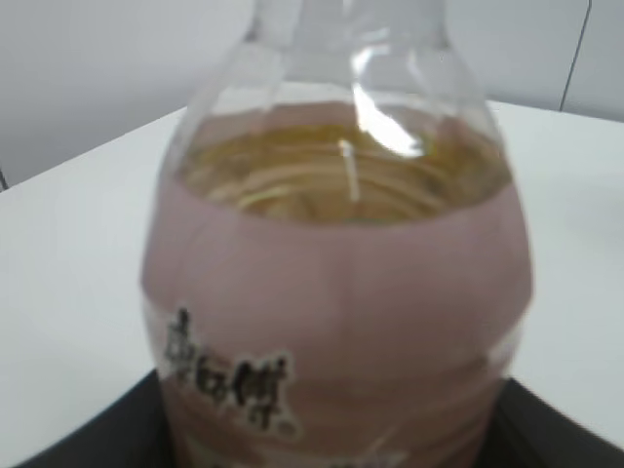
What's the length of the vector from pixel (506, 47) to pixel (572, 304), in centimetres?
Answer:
39.9
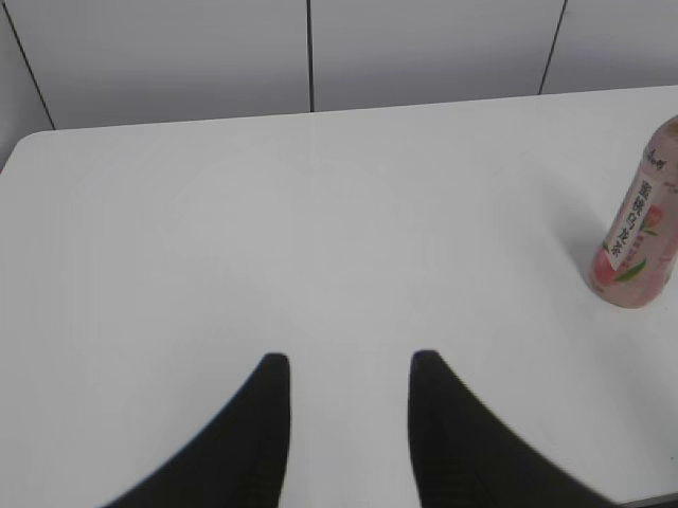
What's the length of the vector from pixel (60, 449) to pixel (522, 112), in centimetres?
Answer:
56.3
